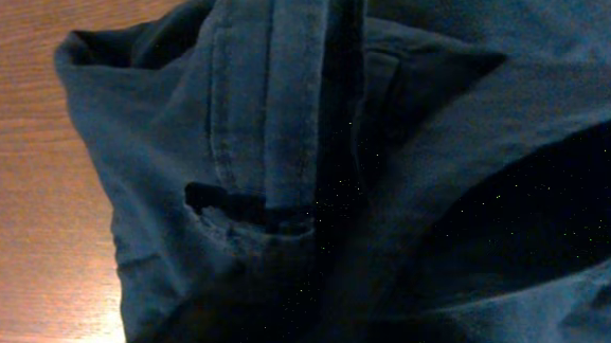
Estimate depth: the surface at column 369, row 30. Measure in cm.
15.5 centimeters.

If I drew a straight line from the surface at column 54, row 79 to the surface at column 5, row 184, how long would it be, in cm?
8.8 centimeters.

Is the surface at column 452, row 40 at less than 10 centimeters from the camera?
Nope.

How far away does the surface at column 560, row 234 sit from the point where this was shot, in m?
0.144 meters.

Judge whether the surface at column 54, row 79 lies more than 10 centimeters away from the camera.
Yep.

